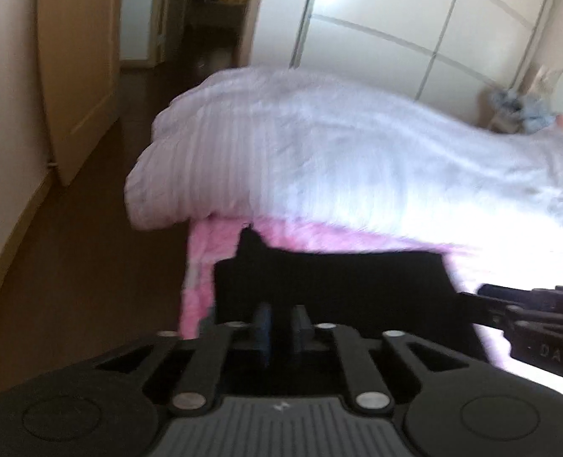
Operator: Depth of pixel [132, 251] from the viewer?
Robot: About 108.7 cm
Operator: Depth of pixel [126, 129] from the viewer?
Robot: About 164.6 cm
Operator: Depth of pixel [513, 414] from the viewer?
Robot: About 4.5 cm
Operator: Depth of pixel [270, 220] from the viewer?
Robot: About 56.1 cm
